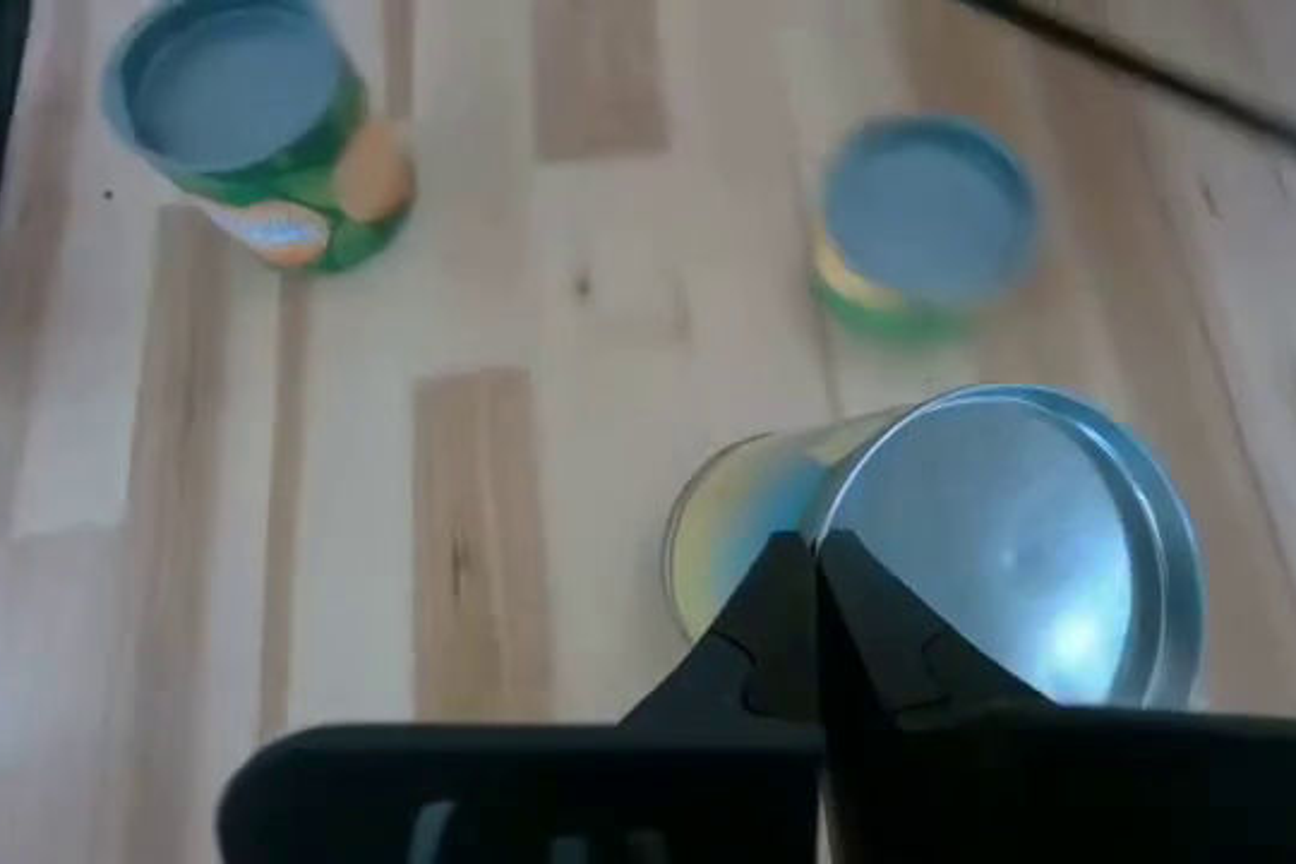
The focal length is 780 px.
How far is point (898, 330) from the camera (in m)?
0.24
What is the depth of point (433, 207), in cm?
25.7
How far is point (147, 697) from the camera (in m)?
0.21
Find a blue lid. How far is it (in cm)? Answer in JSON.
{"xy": [932, 193], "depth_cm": 23.3}
